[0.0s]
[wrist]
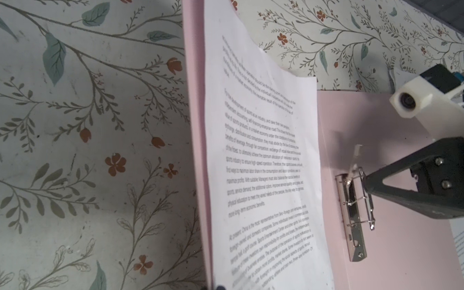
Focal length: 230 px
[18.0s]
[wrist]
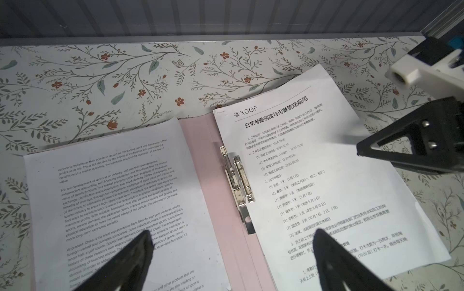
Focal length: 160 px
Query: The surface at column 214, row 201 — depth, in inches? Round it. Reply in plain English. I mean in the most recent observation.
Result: The surface at column 214, row 201 lies at roughly 10 inches from the camera.
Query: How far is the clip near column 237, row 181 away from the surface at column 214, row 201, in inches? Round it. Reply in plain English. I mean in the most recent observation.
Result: The estimated distance from the surface at column 214, row 201 to the clip near column 237, row 181 is 2 inches.
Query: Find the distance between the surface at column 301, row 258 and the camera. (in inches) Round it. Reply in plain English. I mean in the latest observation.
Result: The camera is separated from the surface at column 301, row 258 by 9 inches.
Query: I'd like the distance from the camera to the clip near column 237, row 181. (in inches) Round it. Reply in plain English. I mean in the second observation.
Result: The camera sees the clip near column 237, row 181 at a depth of 10 inches.
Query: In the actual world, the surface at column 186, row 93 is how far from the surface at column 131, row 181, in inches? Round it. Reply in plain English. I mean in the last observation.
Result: The distance of the surface at column 186, row 93 from the surface at column 131, row 181 is about 7 inches.
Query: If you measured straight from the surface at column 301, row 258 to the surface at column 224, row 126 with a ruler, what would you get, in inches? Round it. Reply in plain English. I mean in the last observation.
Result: A straight line from the surface at column 301, row 258 to the surface at column 224, row 126 would be 9 inches long.
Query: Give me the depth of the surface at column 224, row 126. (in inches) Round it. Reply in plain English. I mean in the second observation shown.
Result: The range from the camera to the surface at column 224, row 126 is 12 inches.
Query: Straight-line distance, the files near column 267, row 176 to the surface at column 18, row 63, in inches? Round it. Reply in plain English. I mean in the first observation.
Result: Between the files near column 267, row 176 and the surface at column 18, row 63, the distance is 8 inches.
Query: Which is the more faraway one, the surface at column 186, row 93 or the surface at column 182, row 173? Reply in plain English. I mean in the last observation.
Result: For the surface at column 186, row 93 versus the surface at column 182, row 173, the deeper object is the surface at column 186, row 93.
